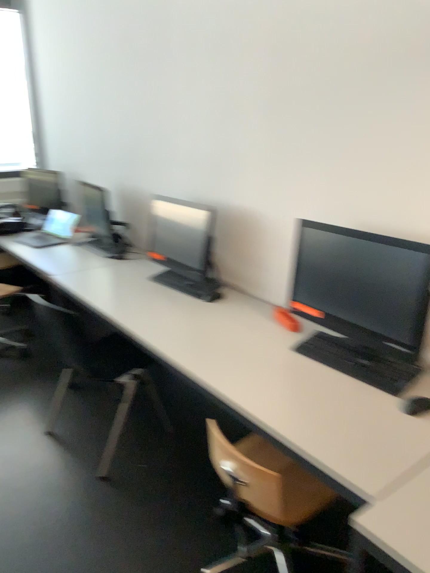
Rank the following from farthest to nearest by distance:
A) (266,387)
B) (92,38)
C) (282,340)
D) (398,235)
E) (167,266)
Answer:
(92,38), (167,266), (282,340), (398,235), (266,387)

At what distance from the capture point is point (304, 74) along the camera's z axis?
202 centimetres

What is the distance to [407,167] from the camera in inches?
67.2

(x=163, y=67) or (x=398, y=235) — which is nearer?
(x=398, y=235)

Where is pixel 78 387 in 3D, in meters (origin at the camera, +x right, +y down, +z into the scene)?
(-0.86, 0.68, 3.03)

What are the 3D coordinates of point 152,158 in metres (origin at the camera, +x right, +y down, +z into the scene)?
(-0.43, -0.84, 3.29)

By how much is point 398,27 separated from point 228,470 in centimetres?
164

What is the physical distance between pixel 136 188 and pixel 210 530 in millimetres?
2422

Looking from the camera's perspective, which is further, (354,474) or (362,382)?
(362,382)

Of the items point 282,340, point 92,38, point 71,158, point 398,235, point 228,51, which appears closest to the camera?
point 398,235

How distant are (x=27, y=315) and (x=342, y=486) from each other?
11.4 feet

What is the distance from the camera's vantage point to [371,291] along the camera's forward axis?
1.69 m

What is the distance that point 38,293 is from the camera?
4270mm

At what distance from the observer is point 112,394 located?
2955mm

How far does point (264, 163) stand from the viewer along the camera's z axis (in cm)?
234

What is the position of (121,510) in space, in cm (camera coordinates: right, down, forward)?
(-40, 99, 204)

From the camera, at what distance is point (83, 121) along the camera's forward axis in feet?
14.0

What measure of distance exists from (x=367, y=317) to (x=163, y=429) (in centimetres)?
130

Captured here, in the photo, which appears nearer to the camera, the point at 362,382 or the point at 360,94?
the point at 362,382

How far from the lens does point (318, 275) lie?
6.57 ft

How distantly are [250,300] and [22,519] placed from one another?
4.65 feet

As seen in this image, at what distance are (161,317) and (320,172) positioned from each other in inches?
38.2

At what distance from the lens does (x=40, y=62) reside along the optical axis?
496cm
